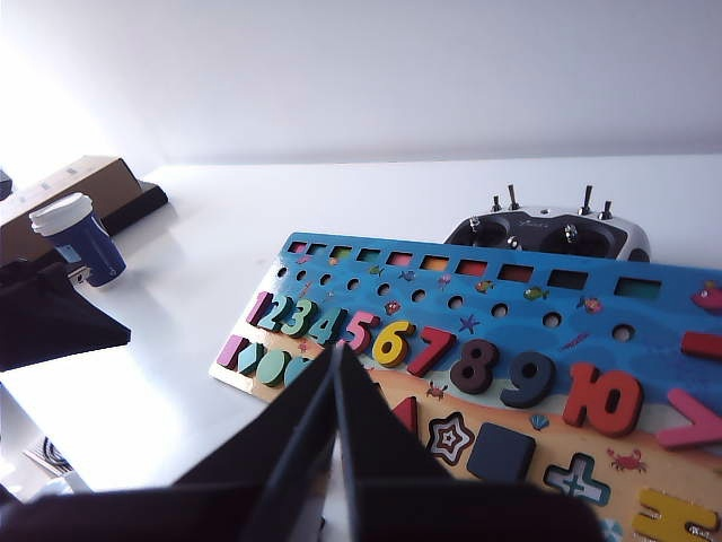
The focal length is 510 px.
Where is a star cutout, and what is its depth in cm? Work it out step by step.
Location: (449, 434)
Opposite edges: (430, 421), (464, 447)
Size in pixels = sqrt((464 - 430)^2 + (447 - 421)^2) = 43 px
Real size ≈ 2.9 cm
Distance = focal length * real size / size in pixels = 510 * 2.9 / 43 = 34.4 cm
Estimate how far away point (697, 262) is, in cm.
42.1
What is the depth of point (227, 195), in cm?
95.5
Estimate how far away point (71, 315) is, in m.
0.359
